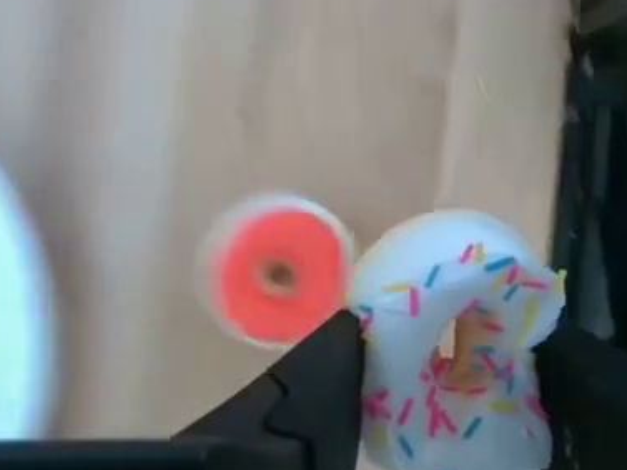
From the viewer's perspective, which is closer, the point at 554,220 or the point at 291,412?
the point at 291,412

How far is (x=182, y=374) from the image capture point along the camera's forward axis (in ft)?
0.670

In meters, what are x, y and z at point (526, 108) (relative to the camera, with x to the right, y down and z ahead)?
(0.088, -0.052, 0.212)

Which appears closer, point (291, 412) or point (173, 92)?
point (291, 412)

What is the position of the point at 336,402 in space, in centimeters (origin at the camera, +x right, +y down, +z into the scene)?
(0.3, 2.3, 7.4)

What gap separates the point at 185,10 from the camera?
0.211 m

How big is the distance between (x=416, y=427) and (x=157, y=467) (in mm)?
60

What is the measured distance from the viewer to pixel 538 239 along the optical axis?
0.210 m

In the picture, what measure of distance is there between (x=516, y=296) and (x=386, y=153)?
132 mm

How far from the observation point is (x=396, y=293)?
0.291 ft

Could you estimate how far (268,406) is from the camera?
6.6 cm

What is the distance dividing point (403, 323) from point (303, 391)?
24 millimetres

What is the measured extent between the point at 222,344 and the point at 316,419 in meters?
0.145

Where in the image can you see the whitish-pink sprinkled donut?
(456, 342)

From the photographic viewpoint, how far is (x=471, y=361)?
90mm

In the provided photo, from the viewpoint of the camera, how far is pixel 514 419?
0.085 meters

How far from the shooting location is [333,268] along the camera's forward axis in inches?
7.43

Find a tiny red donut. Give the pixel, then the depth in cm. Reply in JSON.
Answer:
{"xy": [278, 273], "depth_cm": 18.9}
